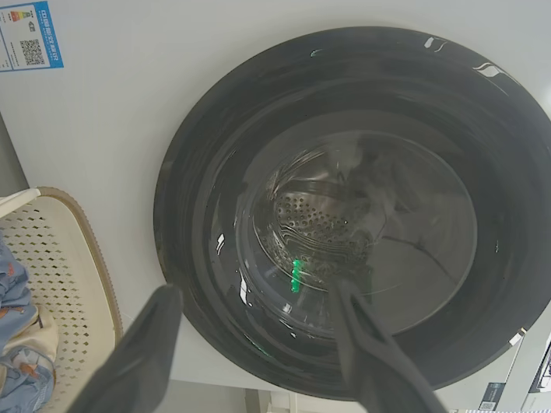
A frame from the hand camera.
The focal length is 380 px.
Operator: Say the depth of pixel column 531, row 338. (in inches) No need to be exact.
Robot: 20 inches, roughly.
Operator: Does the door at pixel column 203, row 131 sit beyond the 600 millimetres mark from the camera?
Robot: no
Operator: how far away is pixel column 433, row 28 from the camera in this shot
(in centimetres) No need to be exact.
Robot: I'd say 38 centimetres.
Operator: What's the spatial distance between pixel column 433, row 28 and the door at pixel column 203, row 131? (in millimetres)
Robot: Looks like 245 millimetres.
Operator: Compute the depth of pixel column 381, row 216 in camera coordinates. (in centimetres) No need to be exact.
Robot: Depth: 51 centimetres.
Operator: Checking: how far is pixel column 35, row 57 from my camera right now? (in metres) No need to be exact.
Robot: Its depth is about 0.45 metres.
